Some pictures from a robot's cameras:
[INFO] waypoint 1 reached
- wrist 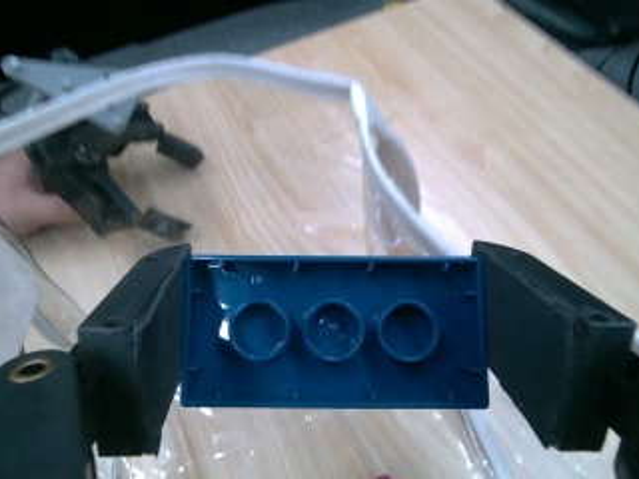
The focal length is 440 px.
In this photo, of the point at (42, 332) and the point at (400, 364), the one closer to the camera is the point at (400, 364).
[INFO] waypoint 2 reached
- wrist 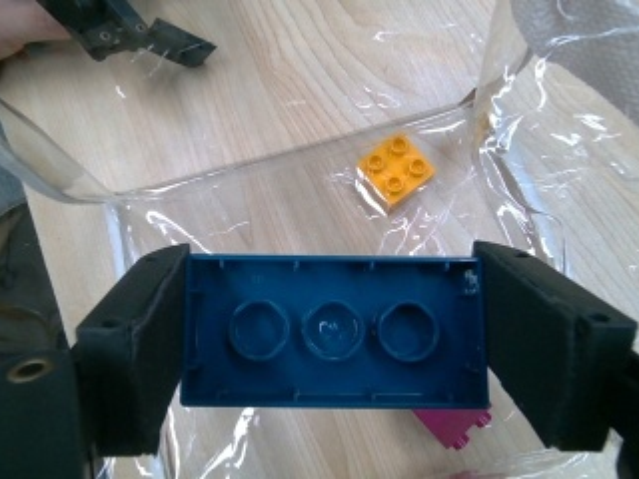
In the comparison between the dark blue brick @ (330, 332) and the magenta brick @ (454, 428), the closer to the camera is the dark blue brick.
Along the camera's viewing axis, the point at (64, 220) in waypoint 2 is 26.7 cm out.
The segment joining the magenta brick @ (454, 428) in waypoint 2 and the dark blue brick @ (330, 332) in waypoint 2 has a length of 15.6 cm.
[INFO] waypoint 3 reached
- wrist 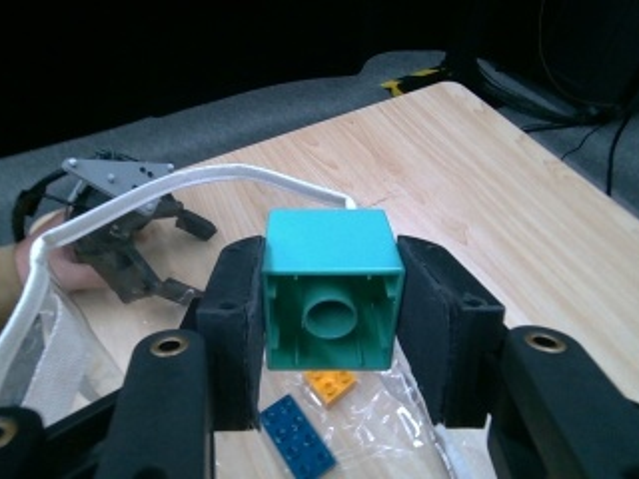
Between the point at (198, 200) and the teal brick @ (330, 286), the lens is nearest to the teal brick @ (330, 286).
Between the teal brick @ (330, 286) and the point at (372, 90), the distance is 157.6 cm.
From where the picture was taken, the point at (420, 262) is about 9.1 cm away.
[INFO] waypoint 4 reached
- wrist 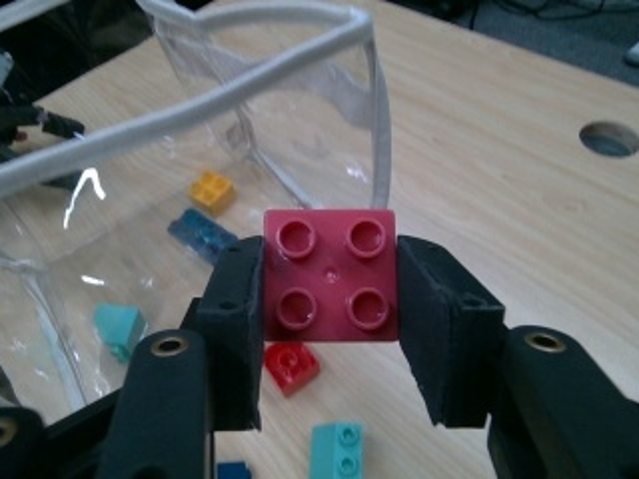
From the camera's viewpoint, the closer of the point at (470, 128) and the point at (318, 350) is the point at (318, 350).
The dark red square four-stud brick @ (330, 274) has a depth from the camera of 11.2 cm.
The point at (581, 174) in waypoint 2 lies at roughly 25.8 cm from the camera.
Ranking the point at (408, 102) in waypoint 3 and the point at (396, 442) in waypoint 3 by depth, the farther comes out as the point at (408, 102) in waypoint 3.
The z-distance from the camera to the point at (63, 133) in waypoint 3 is 131.9 cm.
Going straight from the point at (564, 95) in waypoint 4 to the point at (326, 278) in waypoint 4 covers 45.5 cm.
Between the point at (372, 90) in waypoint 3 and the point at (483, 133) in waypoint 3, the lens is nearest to the point at (483, 133) in waypoint 3.
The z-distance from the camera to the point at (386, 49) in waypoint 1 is 49.5 cm.
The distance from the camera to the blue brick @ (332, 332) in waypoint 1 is 9.1 cm.
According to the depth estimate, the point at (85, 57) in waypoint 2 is 29.1 cm from the camera.
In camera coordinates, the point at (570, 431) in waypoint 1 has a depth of 7.3 cm.
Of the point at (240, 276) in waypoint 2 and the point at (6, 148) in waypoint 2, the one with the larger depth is the point at (6, 148) in waypoint 2.
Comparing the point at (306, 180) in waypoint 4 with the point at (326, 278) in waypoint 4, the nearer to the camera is the point at (326, 278) in waypoint 4.
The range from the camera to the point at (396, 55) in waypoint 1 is 49.0 cm.
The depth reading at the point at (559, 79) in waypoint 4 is 47.2 cm.
